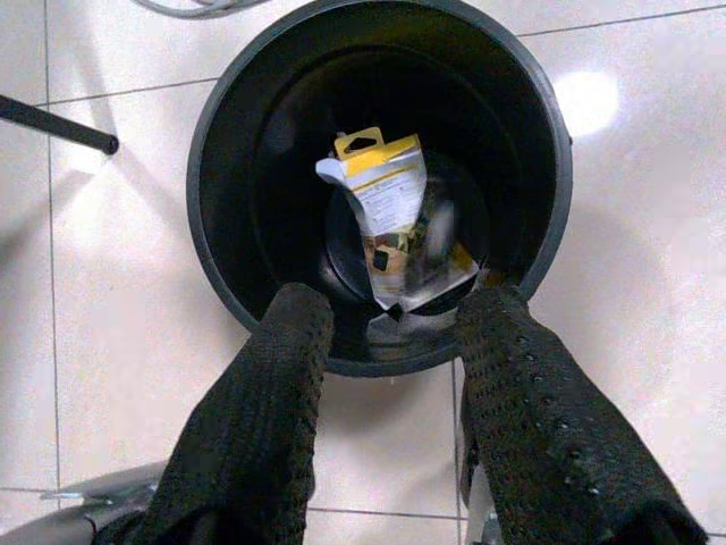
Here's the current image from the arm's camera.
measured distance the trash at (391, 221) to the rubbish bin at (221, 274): 17 centimeters
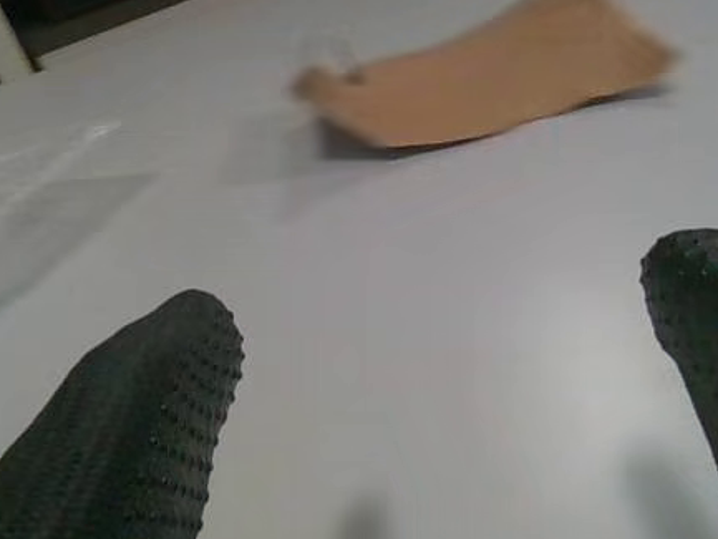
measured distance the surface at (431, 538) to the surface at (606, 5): 31 centimeters
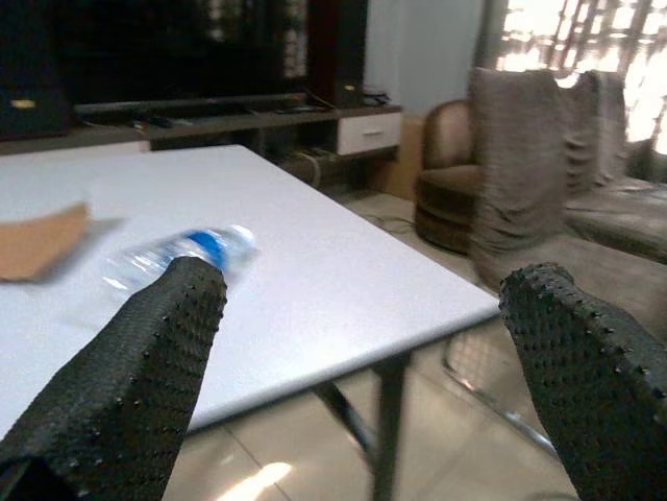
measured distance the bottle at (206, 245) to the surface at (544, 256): 98 centimeters
